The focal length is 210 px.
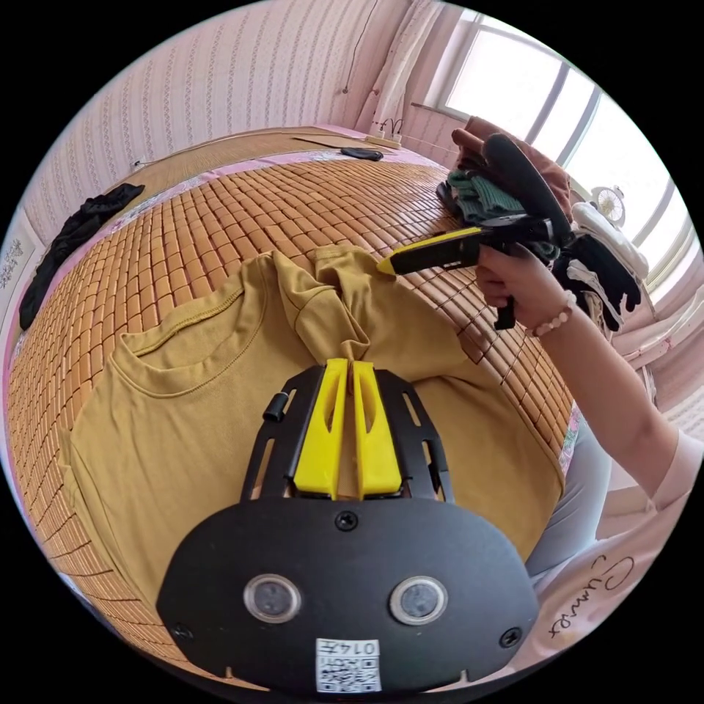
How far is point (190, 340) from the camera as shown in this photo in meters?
0.183

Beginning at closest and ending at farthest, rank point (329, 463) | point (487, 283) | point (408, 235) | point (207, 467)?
point (329, 463)
point (207, 467)
point (487, 283)
point (408, 235)

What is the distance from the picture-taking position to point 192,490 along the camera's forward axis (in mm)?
130

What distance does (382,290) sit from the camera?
24.6 centimetres

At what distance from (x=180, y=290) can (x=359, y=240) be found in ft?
0.931

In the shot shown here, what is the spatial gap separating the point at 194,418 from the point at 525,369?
0.435 m

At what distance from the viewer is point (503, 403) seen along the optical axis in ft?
0.730

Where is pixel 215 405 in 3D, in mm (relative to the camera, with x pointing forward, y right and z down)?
(167, -131, 44)

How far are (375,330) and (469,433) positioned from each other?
0.161 meters

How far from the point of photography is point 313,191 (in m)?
0.360

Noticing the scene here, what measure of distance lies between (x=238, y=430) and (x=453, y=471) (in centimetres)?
22.1

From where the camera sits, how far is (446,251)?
184 millimetres

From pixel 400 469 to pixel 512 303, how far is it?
25.1cm

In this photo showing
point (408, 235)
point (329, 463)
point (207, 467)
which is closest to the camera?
point (329, 463)

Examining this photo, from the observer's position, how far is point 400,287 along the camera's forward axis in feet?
0.817

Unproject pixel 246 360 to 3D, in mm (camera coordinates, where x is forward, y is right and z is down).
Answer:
(191, -108, 1)

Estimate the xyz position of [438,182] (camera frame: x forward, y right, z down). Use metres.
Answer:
(0.600, 0.339, -0.703)

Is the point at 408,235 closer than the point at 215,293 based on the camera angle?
No

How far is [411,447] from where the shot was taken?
0.236 ft

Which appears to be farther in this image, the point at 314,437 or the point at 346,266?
the point at 346,266

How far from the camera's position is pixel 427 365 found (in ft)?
0.697

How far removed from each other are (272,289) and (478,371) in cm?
27.1
